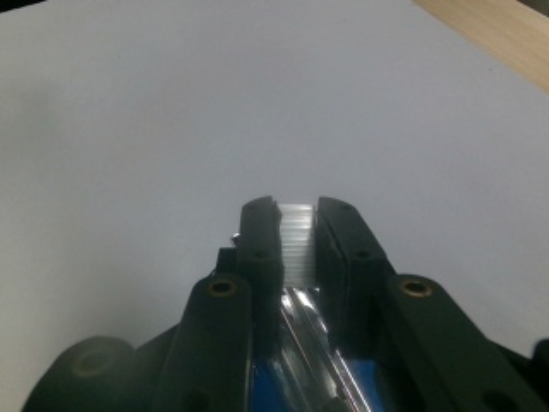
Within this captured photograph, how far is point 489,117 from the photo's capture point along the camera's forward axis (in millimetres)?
222

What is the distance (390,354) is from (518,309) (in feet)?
0.419

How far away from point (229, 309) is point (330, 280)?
0.029m

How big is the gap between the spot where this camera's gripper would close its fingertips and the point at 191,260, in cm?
8.8

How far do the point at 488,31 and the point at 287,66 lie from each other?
173 millimetres

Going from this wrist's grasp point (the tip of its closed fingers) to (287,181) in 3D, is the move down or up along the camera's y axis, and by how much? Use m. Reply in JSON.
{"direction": "up", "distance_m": 0.020}

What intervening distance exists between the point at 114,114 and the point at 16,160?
68 millimetres

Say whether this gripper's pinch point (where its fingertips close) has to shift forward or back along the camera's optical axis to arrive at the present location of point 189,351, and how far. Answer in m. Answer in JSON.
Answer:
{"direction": "back", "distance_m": 0.058}

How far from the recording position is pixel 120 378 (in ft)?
0.175

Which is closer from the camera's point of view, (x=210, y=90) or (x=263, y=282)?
(x=263, y=282)

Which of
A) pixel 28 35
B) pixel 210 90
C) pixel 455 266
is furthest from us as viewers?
pixel 28 35

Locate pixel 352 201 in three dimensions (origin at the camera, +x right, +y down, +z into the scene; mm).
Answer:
(41, -2, 197)

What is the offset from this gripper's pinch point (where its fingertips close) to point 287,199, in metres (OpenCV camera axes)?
(0.002, -0.010, 0.088)

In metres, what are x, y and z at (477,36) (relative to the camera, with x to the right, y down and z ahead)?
(0.162, -0.135, 0.301)

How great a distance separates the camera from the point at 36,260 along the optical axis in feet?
0.625

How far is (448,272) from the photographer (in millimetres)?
172

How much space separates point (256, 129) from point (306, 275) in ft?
0.493

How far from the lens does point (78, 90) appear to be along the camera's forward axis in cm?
26.7

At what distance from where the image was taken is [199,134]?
0.232 m

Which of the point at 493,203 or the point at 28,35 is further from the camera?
the point at 28,35

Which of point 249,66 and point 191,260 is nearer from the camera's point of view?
point 191,260

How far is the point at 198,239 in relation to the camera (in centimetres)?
19.0

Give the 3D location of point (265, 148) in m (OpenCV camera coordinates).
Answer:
(-0.006, -0.034, 0.222)

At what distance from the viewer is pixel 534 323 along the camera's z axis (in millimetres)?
157

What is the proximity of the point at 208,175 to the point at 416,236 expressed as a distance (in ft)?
0.378

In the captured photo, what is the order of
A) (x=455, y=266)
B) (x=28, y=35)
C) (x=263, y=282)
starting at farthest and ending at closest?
(x=28, y=35), (x=455, y=266), (x=263, y=282)

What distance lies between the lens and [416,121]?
22.5 cm
